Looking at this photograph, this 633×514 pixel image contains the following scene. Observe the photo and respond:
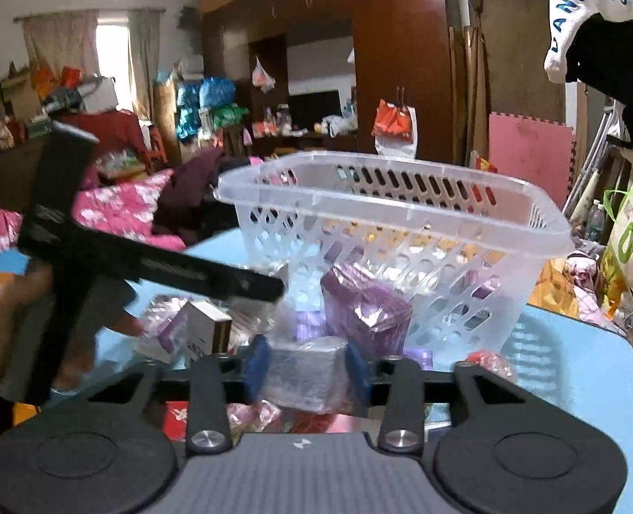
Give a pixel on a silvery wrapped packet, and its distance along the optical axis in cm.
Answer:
[307,373], 12.2 cm

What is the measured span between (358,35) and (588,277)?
2331 mm

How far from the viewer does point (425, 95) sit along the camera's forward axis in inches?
81.49

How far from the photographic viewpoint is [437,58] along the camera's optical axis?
190.2 cm

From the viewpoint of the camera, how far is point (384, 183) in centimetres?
38.0

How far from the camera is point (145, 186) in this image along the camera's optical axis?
1.635m

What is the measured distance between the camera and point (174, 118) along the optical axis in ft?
10.164

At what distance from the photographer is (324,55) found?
2.818 m

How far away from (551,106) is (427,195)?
260.1 centimetres

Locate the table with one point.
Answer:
(585,366)

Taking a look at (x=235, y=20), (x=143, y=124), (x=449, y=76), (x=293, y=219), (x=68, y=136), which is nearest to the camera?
(x=68, y=136)

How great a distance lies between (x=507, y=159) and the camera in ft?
7.200

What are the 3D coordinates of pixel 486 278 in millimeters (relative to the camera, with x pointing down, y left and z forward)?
(13, -110, 193)

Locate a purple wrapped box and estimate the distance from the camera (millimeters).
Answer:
(364, 309), 189 millimeters

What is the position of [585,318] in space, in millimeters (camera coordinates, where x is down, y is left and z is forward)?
(150, -680, 615)

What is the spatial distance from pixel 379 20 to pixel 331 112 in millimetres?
996

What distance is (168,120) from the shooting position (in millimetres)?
3163

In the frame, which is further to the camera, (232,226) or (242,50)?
(242,50)

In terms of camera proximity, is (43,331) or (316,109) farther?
(316,109)

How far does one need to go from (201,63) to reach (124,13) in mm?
1205
